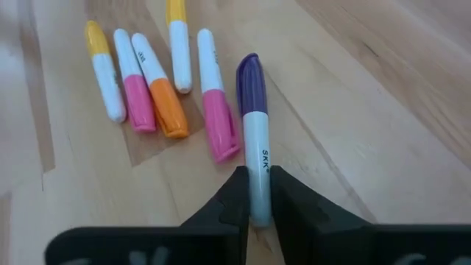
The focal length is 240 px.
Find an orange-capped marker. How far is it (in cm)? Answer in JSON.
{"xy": [169, 110], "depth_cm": 12.5}
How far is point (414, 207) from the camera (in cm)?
9.6
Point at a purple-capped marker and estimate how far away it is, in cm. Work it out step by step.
Position in the image: (251, 80)
Opposite edges: (247, 55), (264, 226)
Apparent size = sqrt((264 - 247)^2 + (226 - 55)^2) = 172 px
Physical size: about 8.2 cm
Depth = focal length * physical size / apparent size = 240 * 8.2 / 172 = 11.4 cm
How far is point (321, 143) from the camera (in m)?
0.11
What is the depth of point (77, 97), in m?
0.16
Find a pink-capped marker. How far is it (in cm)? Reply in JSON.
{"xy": [221, 129], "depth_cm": 11.6}
